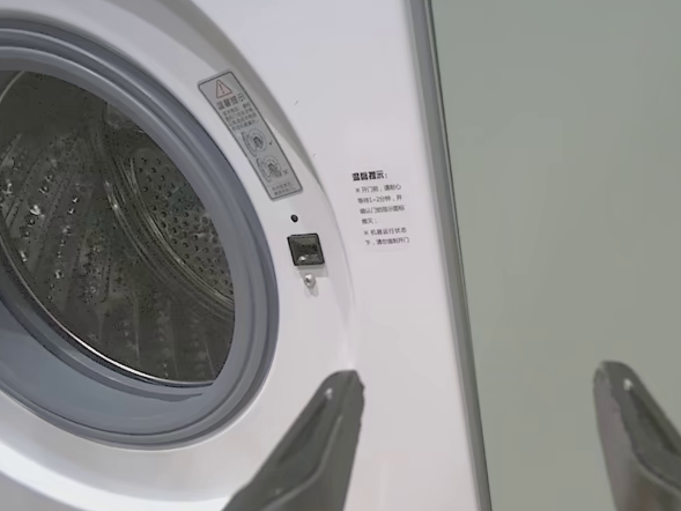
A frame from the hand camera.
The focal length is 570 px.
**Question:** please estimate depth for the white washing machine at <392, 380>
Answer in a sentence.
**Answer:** The photo places the white washing machine at <392, 380> at a depth of 388 mm.

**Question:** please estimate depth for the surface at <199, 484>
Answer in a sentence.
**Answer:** The photo places the surface at <199, 484> at a depth of 524 mm.

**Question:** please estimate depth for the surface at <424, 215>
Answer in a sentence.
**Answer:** The photo places the surface at <424, 215> at a depth of 334 mm.

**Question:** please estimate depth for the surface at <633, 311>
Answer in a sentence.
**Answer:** The photo places the surface at <633, 311> at a depth of 311 mm.

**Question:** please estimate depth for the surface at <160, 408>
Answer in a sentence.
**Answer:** The photo places the surface at <160, 408> at a depth of 542 mm.

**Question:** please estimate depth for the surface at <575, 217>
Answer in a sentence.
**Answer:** The photo places the surface at <575, 217> at a depth of 304 mm.

